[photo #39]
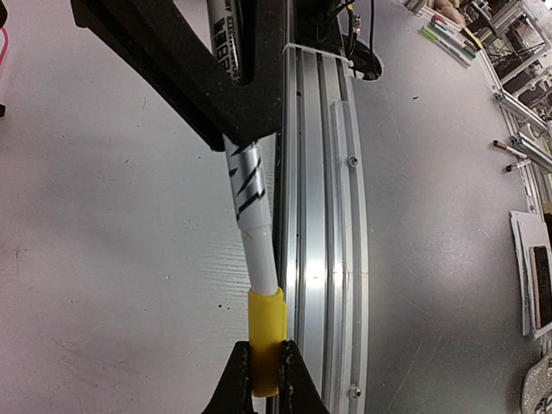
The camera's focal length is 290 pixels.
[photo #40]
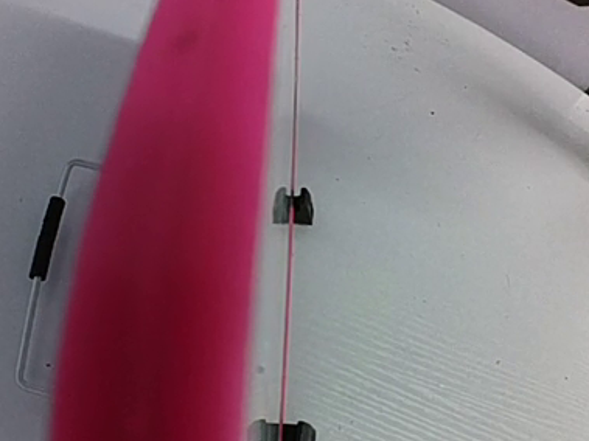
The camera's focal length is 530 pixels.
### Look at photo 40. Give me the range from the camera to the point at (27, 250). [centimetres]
around 30.2 cm

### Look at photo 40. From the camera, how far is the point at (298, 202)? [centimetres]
around 36.2 cm

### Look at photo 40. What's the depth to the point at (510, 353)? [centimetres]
around 37.1 cm

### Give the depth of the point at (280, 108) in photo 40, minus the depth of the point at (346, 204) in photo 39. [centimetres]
13.1 cm

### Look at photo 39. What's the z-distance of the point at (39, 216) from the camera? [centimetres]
around 22.2 cm

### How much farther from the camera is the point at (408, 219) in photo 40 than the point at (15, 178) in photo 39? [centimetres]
18.4 cm

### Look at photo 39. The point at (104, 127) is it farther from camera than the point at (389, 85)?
no

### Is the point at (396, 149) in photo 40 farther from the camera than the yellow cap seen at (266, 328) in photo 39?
yes

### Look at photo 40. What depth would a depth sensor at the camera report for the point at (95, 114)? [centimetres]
around 37.4 cm

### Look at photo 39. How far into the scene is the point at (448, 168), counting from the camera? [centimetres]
around 37.5 cm

